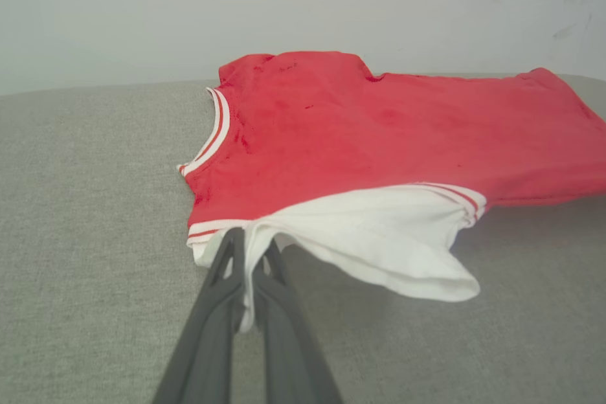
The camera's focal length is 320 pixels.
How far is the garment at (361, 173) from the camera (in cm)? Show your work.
Actual size ≈ 34.4 cm
Edges: (191, 160), (602, 193)
Size in the image = √((602 - 191)² + (193 - 160)²) = 412 px
Depth = focal length × actual size / size in the image = 320 × 34.4 / 412 = 26.7 cm
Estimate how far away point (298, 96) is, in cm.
31.3
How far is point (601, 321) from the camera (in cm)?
20.1
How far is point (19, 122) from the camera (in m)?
0.331
